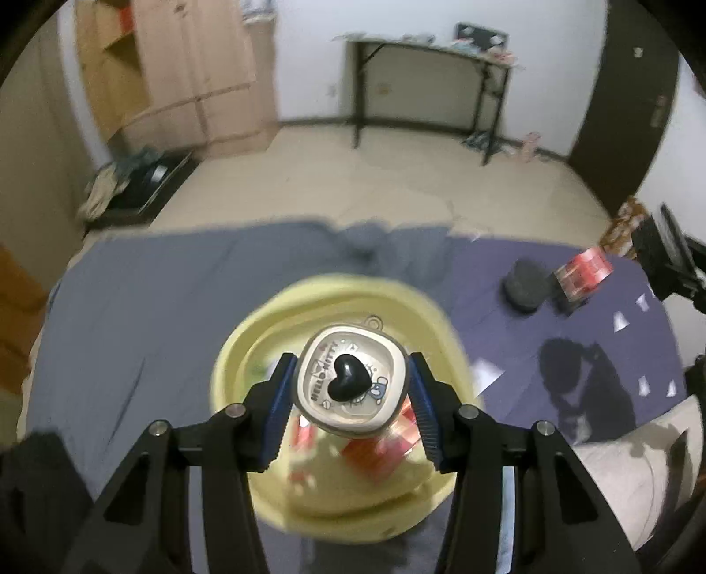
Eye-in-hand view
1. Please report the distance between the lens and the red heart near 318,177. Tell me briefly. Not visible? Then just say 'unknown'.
unknown
2. What's the distance to the yellow tray near 247,348 from the camera position? Tell me briefly. Not visible? Then just say 'unknown'.
The depth of the yellow tray near 247,348 is 280 millimeters.
3. distance camera the spot at pixel 305,173
Answer in a sentence.
The spot at pixel 305,173 appears at a camera distance of 1293 millimeters.
4. Please estimate how far the spot at pixel 393,396 lies from the spot at pixel 364,450. Answer in a sentence.
The vector from the spot at pixel 393,396 to the spot at pixel 364,450 has a length of 173 millimeters.
